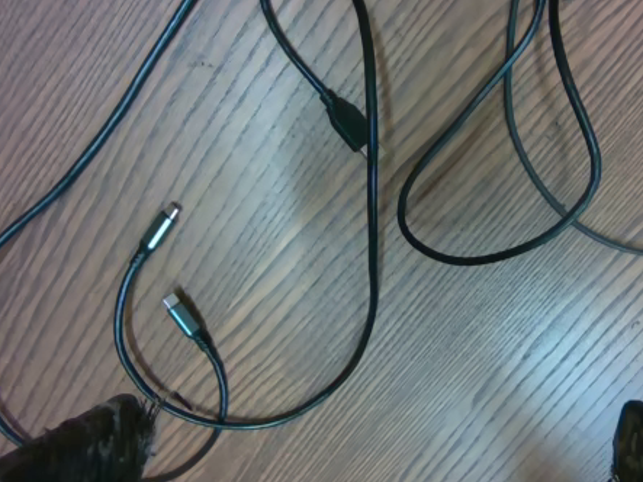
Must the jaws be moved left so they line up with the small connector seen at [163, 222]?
Yes.
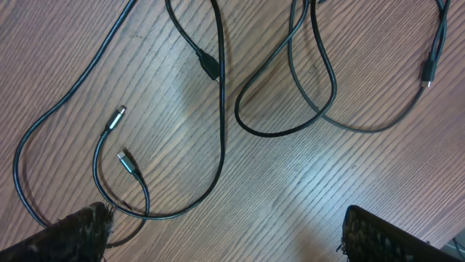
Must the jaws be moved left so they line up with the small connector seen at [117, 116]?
Yes.
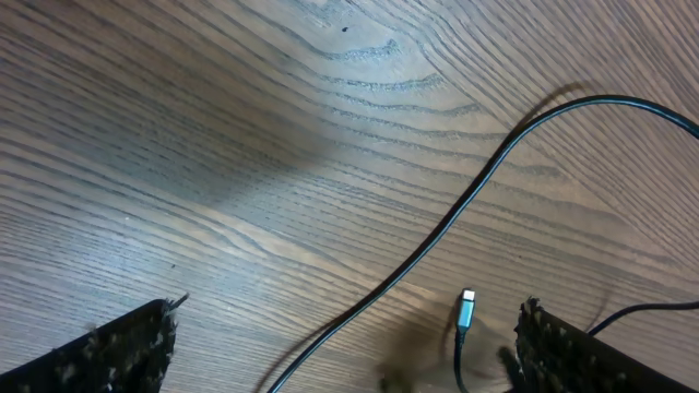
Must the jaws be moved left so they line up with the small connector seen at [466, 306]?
No.
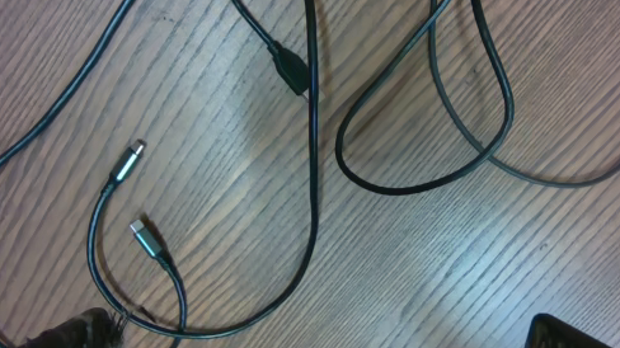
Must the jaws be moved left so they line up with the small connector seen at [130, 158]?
Yes.
